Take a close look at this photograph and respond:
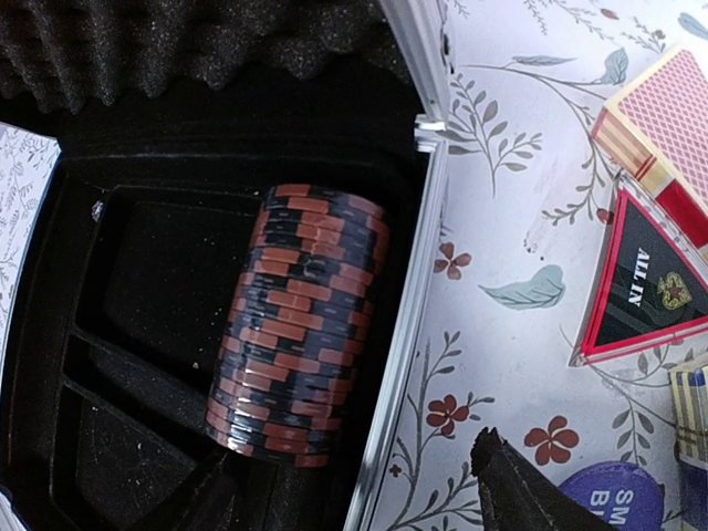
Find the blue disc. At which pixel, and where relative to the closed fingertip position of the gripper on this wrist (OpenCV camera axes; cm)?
[620, 503], offset (8.2, 2.4, -1.1)

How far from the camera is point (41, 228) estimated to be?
0.506 feet

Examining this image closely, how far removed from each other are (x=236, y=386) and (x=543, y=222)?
0.348 feet

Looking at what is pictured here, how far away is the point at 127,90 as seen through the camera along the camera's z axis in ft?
0.431

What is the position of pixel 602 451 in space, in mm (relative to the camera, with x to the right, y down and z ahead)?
(78, 60, 92)

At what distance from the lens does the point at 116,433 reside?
0.431ft

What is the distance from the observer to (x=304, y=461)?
3.24 inches

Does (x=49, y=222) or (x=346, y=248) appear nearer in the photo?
(x=346, y=248)

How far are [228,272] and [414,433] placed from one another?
0.085 metres

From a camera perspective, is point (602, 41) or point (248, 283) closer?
point (248, 283)

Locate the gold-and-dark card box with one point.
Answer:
(695,415)

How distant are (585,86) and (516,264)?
3.31 inches

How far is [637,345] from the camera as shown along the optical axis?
0.094m

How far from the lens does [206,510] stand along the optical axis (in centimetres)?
6.4

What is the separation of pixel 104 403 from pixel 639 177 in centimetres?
22.9

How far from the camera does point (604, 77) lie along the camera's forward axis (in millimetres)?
122

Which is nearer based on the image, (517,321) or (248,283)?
(248,283)

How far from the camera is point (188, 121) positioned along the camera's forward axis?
12.2cm

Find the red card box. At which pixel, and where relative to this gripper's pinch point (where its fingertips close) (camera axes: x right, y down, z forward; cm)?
[664,138], offset (10.0, -9.3, -0.3)

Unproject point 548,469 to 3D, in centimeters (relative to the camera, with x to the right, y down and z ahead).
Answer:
(6.0, 6.5, 9.6)
